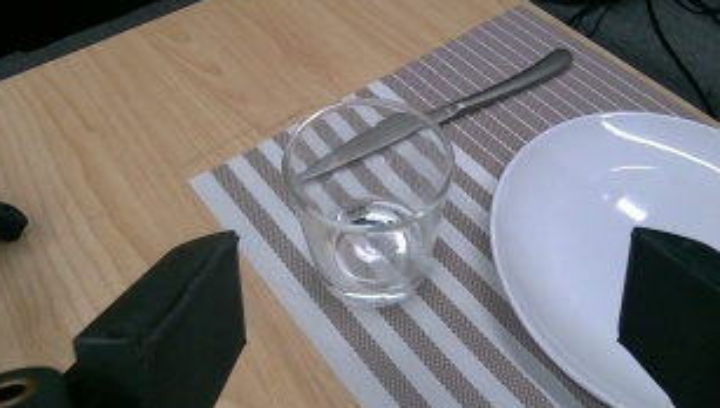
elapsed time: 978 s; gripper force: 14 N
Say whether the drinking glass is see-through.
Yes, it's transparent.
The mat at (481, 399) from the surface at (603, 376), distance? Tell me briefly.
About 2.3 inches.
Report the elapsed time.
The elapsed time is 978 s.
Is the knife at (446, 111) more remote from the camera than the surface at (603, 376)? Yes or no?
yes
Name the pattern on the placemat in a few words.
Grey and white stripes
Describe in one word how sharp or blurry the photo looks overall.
Soft
